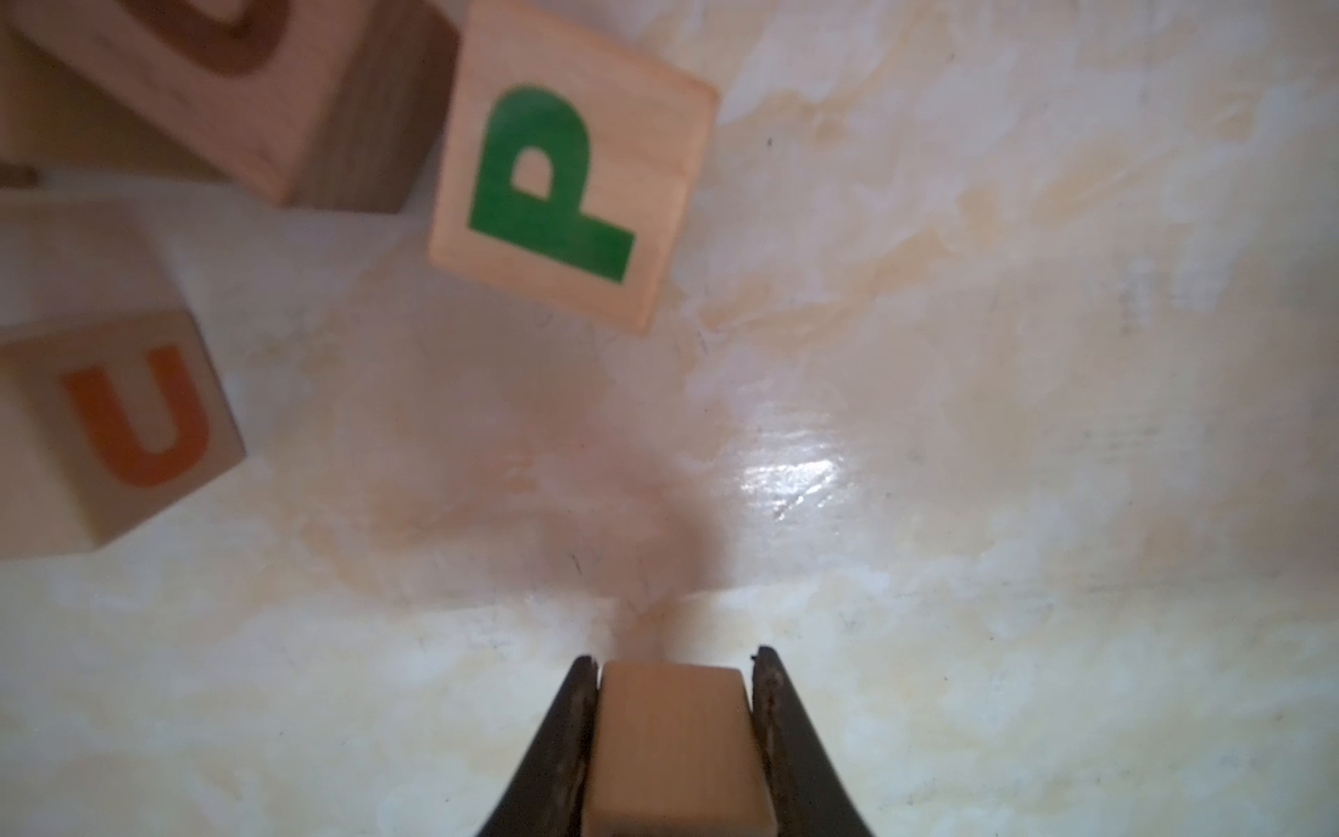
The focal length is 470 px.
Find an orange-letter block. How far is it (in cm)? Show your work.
Location: (118, 431)
Endpoints: (106, 320), (124, 531)
Size in the image = √((124 − 106)² + (531 − 320)²) = 212 px
Real size ≈ 3.1 cm
Distance = focal length × real size ÷ size in the image = 470 × 3.1 ÷ 212 = 6.9 cm
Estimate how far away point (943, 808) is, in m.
0.142
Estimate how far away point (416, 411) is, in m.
0.094
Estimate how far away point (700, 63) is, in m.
0.077
